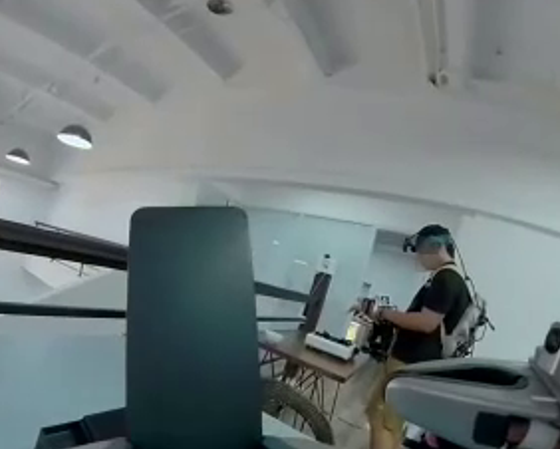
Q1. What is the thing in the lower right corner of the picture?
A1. It is a grey, rounded piece of equipment with darker parts, seen close up.

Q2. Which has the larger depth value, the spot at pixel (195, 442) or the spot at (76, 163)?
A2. The spot at (76, 163)

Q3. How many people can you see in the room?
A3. Just one

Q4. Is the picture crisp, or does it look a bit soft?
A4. It looks a bit soft, with little fine detail.

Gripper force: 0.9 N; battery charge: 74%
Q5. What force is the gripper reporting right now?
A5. The gripper is reporting a force of 0.9 N.

